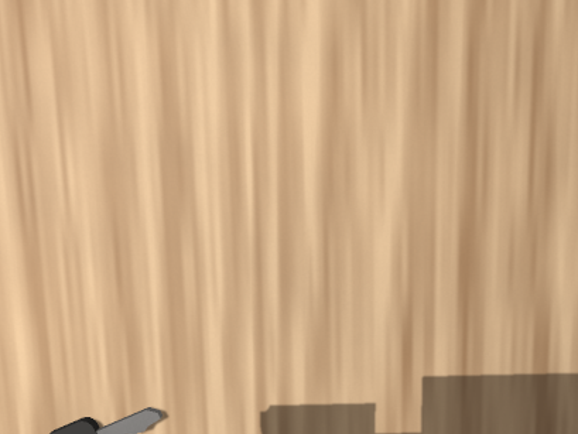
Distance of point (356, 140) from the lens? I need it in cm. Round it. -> 17 cm.
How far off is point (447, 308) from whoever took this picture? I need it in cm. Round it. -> 17 cm.
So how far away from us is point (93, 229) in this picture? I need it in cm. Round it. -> 18 cm.
